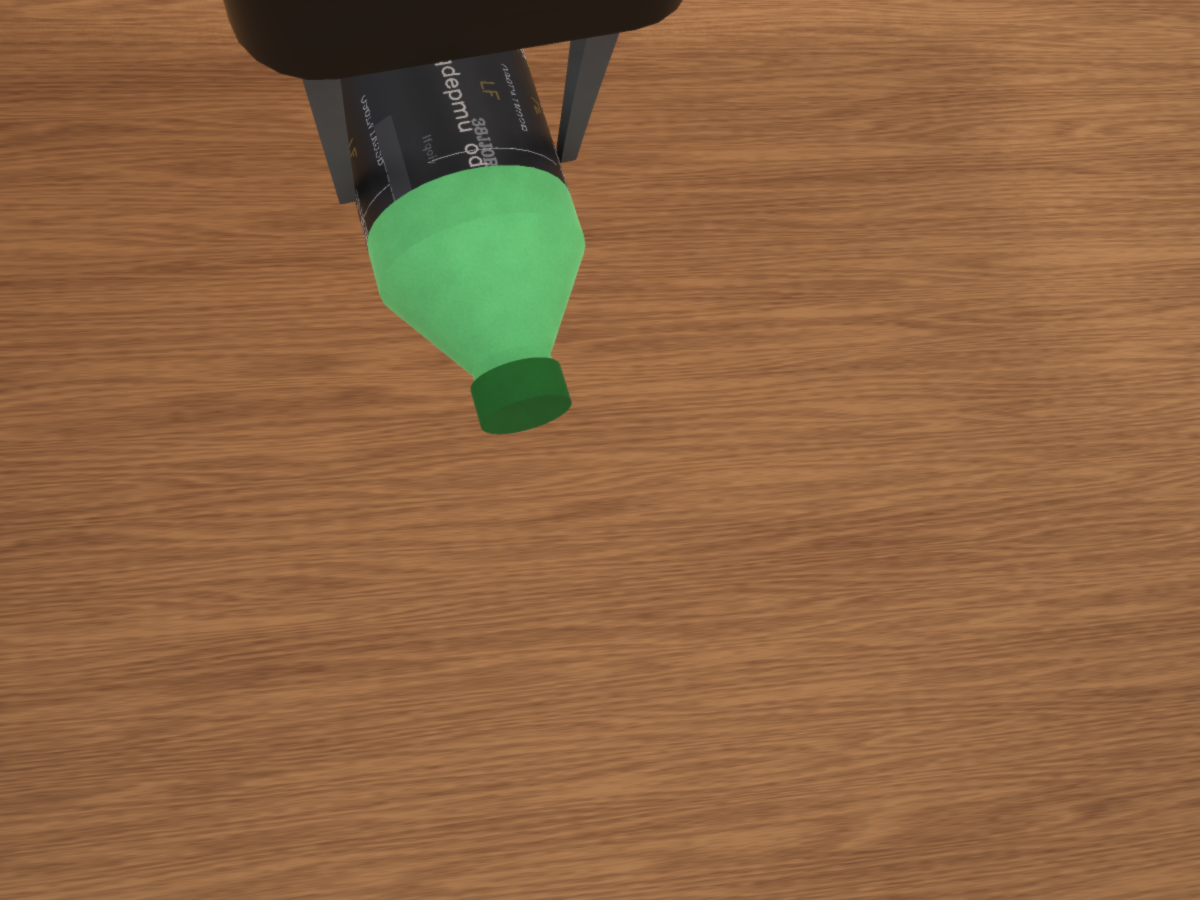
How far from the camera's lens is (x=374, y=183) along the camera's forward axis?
35.5 centimetres

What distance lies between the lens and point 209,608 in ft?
3.639

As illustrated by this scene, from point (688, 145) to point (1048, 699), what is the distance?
748 mm

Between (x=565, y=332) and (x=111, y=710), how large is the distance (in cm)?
59.8

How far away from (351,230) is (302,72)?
1025mm

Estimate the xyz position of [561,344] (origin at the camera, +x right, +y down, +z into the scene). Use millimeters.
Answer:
(-43, -117, 1249)

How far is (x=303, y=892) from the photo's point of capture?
40.94 inches

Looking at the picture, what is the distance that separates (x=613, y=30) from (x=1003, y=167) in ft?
4.106

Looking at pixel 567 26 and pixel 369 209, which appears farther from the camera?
pixel 369 209

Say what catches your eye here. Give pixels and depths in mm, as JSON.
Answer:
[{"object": "bottle", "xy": [470, 223], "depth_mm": 339}]

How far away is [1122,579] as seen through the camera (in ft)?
4.097

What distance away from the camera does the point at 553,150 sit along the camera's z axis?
37.2cm

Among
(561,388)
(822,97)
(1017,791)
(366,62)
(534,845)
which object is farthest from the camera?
(822,97)

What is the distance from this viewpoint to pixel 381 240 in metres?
0.354

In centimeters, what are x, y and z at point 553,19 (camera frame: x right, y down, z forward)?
(-1.1, -10.4, 27.3)

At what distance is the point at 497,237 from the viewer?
34.2 centimetres

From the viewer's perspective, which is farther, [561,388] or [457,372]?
[457,372]

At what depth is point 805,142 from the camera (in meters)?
1.377
